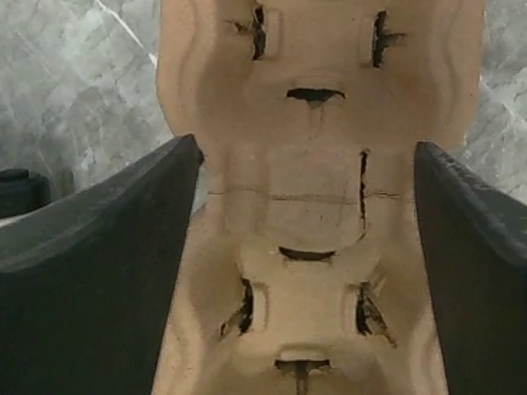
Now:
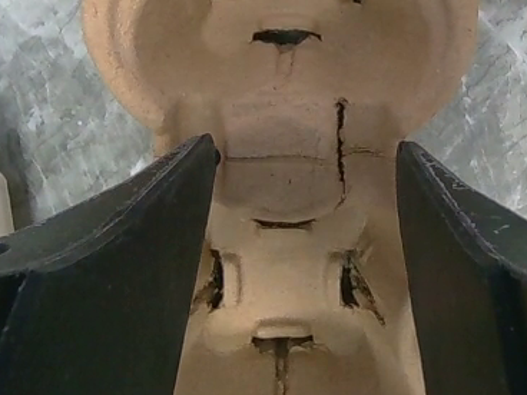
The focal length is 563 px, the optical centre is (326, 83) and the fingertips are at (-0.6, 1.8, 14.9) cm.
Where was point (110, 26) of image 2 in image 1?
[179, 84]
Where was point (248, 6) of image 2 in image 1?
[284, 67]
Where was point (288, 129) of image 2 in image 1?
[321, 173]
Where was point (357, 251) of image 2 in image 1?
[370, 283]
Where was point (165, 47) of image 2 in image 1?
[219, 101]
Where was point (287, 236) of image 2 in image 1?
[310, 268]
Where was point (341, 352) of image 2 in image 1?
[354, 376]
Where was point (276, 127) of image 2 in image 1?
[311, 171]
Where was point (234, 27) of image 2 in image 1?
[271, 85]
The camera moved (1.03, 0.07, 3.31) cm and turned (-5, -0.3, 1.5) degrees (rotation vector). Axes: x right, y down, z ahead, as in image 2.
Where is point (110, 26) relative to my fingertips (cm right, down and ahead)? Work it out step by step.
Match in image 1: (179, 84)
Lens distortion: small
With the camera's turn undone = (179, 84) rotated by (5, 0.3, -1.5) degrees = (181, 39)
Disparity in x = 181 - 110 = 71 px
Pixels from centre = 181 - 326 = -145 px
Depth = (focal length * move right - pixels from centre * move ahead) / disparity = (563 * 1.03 - (-145) * 3.31) / 71 = (579.89 - (-479.95)) / 71 = 1059.84 / 71 = 14.9 cm
Right of the camera = (x - centre x) * depth / focal length = (110 - 326) * 14.9 / 563 = -5.7 cm
Down from the camera = (y - centre y) * depth / focal length = (26 - 83) * 14.9 / 563 = -1.5 cm
From the fingertips = (right, down, depth) - fingertips = (-5.7, -1.5, 14.9) - (-0.6, 1.8, 14.9) = (-5.1, -3.3, 0.0) cm
Between the fingers? no
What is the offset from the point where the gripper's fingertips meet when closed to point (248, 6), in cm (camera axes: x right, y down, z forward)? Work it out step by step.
Match in image 1: (284, 67)
Lens distortion: small
With the camera's turn undone = (284, 67) rotated by (5, 0.3, -1.5) degrees = (286, 19)
Disparity in x = 286 - 248 = 38 px
Pixels from centre = 286 - 326 = -40 px
Depth = (focal length * move right - pixels from centre * move ahead) / disparity = (563 * 1.03 - (-40) * 3.31) / 38 = (579.89 - (-132.4)) / 38 = 712.29 / 38 = 18.7 cm
Right of the camera = (x - centre x) * depth / focal length = (248 - 326) * 18.7 / 563 = -2.6 cm
Down from the camera = (y - centre y) * depth / focal length = (6 - 83) * 18.7 / 563 = -2.6 cm
From the fingertips = (right, down, depth) - fingertips = (-2.6, -2.6, 18.7) - (-0.6, 1.8, 14.9) = (-2.0, -4.4, 3.8) cm
Between the fingers? no
